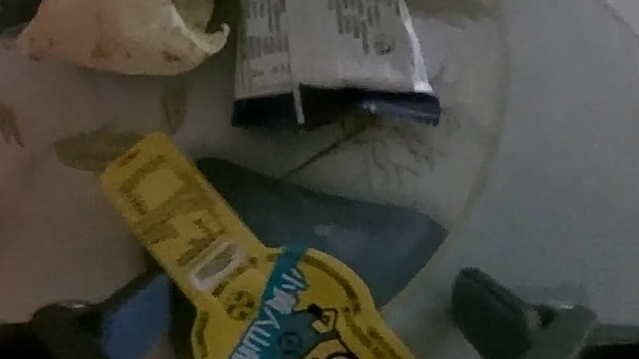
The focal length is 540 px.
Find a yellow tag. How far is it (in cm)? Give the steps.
Location: (291, 341)
Edge pixels: (192, 341), (323, 253)
Apparent size = √((323 − 192)² + (341 − 253)²) = 158 px
Physical size ≈ 4.1 cm
Distance = focal length × physical size / apparent size = 540 × 4.1 / 158 = 14.0 cm
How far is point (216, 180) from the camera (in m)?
0.169
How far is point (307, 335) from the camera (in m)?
0.131
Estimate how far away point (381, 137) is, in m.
0.173
